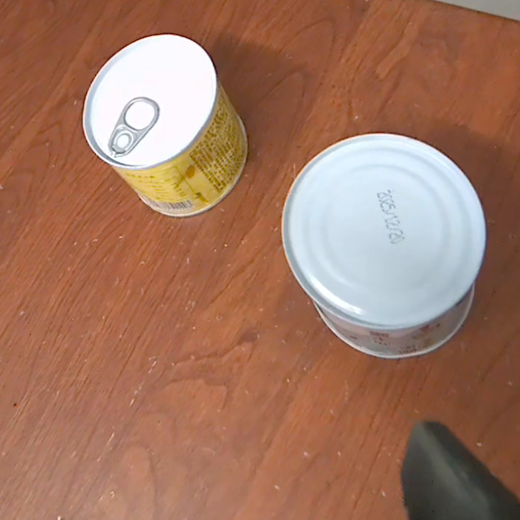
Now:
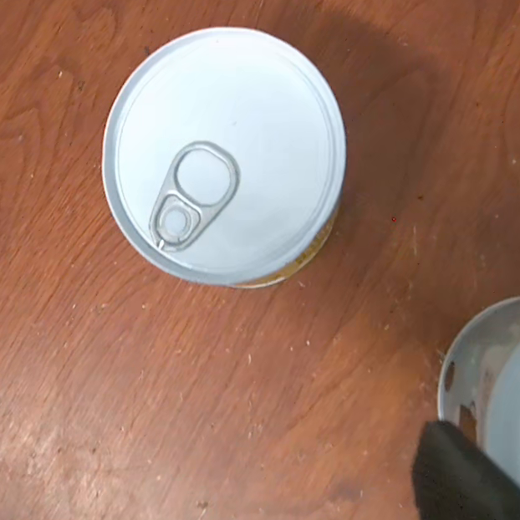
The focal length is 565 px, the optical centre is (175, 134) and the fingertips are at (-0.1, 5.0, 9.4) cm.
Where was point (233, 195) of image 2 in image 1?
[156, 122]
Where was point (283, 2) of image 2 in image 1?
[216, 42]
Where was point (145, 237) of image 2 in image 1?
[105, 152]
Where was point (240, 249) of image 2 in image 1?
[157, 148]
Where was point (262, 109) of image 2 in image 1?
[174, 74]
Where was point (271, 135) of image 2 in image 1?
[179, 87]
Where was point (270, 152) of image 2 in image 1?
[178, 96]
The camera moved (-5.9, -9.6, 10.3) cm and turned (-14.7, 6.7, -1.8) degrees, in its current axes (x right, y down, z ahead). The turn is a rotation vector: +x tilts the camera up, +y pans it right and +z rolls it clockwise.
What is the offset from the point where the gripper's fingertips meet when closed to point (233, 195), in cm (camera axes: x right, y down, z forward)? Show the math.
In image 1: (156, 122)
Lens distortion: small
Without the rotation = (156, 122) rotated by (14.7, -6.7, 1.8) degrees = (90, -30)
Parallax in y = -30 - 195 = -225 px
Pixels from centre = -30 - 134 = -164 px
Depth = (focal length × move down - pixels from centre × move ahead) / parallax = (565 × (-9.6) - (-164) × 10.3) / (-225) = (-5424 - (-1689.2)) / (-225) = -3734.8 / (-225) = 16.6 cm
Right of the camera = (x - centre x) × depth / focal length = (233 - 175) × 16.6 / 565 = 1.7 cm
Down from the camera = (y - centre y) × depth / focal length = (195 - 134) × 16.6 / 565 = 1.8 cm
Offset = (right, down, depth) - fingertips = (1.7, 1.8, 16.6) - (-0.1, 5.0, 9.4) = (1.8, -3.2, 7.2) cm
Between the fingers? no
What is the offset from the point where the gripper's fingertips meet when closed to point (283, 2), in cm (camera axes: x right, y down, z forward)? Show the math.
In image 1: (216, 42)
Lens distortion: small
Without the rotation = (216, 42) rotated by (14.7, -6.7, 1.8) degrees = (156, -116)
Parallax in x = 156 - 283 = -127 px
Pixels from centre = 156 - 175 = -19 px
Depth = (focal length × move right - pixels from centre × move ahead) / parallax = (565 × (-5.9) - (-19) × 10.3) / (-127) = (-3333.5 - (-195.7)) / (-127) = -3137.8 / (-127) = 24.7 cm
Right of the camera ≈ 4.7 cm
Down from the camera ≈ -5.4 cm
Offset = (right, down, depth) - fingertips = (4.7, -5.4, 24.7) - (-0.1, 5.0, 9.4) = (4.8, -10.4, 15.3) cm
Between the fingers? no
